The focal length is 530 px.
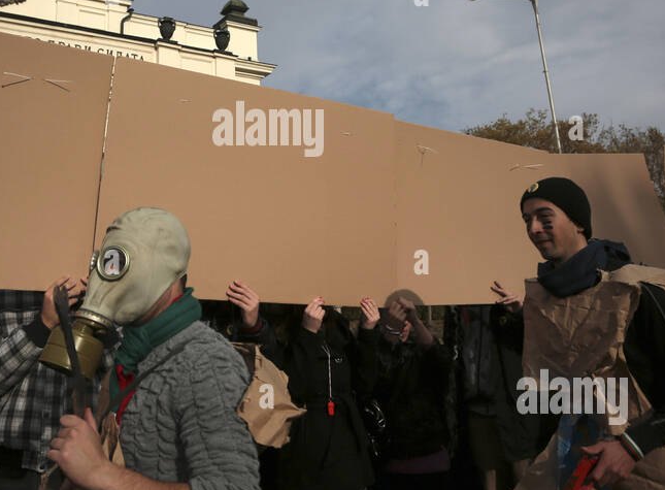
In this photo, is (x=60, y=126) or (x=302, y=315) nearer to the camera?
(x=60, y=126)

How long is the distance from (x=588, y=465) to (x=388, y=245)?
141 centimetres

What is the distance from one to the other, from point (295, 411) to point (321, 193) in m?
1.28

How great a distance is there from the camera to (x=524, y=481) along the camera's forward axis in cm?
291

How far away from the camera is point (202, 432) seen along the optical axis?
1.55m

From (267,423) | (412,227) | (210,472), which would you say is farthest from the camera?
(412,227)

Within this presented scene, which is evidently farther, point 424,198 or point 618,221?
point 618,221

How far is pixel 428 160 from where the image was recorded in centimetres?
363

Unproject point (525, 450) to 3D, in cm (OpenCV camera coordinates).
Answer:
(128, 137, 404)

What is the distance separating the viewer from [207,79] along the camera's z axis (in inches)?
106

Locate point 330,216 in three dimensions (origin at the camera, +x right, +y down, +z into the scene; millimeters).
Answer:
(-29, -181, 3045)

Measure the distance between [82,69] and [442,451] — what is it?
11.4ft

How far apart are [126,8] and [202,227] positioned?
89.8 feet

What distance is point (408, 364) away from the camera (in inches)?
159

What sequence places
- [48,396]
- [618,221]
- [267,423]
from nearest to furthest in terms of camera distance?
[267,423], [48,396], [618,221]

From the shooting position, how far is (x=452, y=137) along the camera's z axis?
3.81m

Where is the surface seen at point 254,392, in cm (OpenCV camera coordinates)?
(-29, 51, 192)

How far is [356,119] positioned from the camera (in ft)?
10.4

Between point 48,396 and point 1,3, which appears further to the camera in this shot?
point 1,3

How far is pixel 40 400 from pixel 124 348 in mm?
1381

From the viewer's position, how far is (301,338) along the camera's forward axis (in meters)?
3.52

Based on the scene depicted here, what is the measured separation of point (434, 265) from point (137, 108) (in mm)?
2123

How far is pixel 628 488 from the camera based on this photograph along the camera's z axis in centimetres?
286
